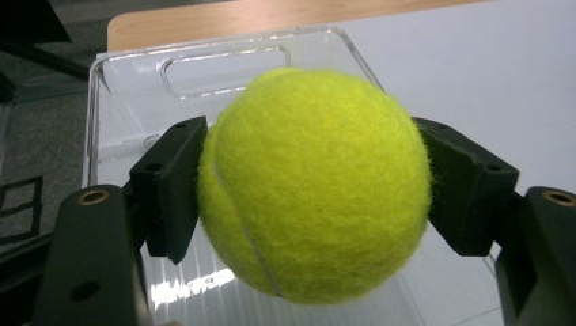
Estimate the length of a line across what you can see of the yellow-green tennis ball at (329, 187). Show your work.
Real size ≈ 6.7 cm
Opposite edges: (198, 182), (429, 192)
Size in pixels = sqrt((429 - 198)^2 + (192 - 182)^2) = 231 px
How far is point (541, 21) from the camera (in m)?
0.357
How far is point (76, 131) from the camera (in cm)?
104.2
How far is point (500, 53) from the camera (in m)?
0.317
